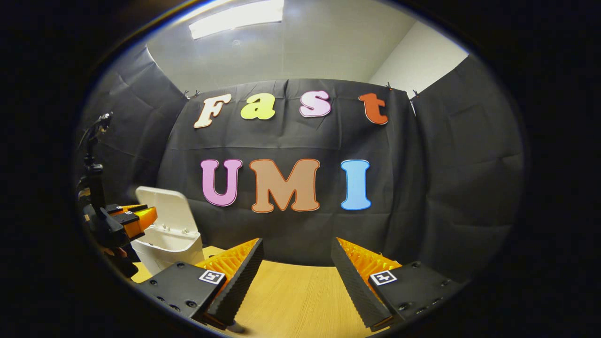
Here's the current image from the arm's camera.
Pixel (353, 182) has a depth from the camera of 29.2 inches.
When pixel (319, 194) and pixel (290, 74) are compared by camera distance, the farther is pixel (290, 74).
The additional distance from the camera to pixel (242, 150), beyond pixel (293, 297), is 15.8 inches.
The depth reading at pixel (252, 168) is 31.8 inches.
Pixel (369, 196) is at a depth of 28.5 inches.
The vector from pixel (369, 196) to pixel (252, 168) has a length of 24.9 inches.
